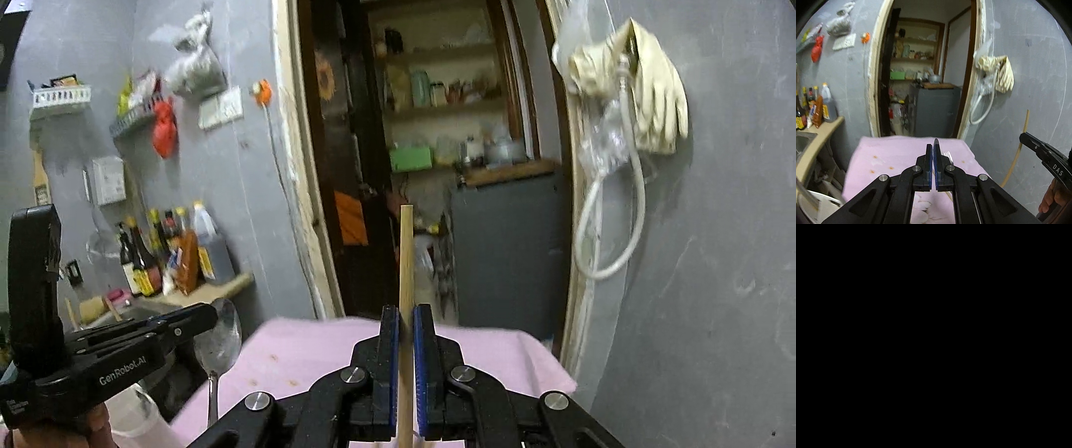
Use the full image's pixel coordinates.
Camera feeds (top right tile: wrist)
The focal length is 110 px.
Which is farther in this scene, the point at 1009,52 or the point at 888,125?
the point at 888,125

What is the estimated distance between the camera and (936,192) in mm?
252

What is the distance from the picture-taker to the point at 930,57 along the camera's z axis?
1.713 metres

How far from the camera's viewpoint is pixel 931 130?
122.9 centimetres

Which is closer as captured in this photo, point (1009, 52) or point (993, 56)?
point (1009, 52)

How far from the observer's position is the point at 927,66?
1815 millimetres

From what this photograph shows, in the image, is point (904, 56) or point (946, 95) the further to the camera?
point (904, 56)

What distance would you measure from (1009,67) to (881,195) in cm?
73.2

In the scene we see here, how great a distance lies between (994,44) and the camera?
0.576 metres

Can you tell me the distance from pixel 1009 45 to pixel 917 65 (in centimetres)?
162.1

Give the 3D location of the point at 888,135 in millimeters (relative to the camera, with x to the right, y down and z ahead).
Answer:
(-712, 259, 1630)

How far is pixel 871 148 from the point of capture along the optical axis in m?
0.350

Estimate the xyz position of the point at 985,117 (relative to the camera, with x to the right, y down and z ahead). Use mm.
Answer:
(431, -19, 787)

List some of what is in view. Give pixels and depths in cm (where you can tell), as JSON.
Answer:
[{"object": "fork", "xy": [948, 156]}, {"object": "grey cabinet", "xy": [937, 110], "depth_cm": 114.5}, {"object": "white bucket", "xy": [815, 205]}, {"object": "pink cloth", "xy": [892, 155], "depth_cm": 35.5}]

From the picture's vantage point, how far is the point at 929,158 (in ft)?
0.317

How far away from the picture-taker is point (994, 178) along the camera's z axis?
63.4cm

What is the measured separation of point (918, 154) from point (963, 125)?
1.969ft

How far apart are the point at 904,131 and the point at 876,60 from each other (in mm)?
1411
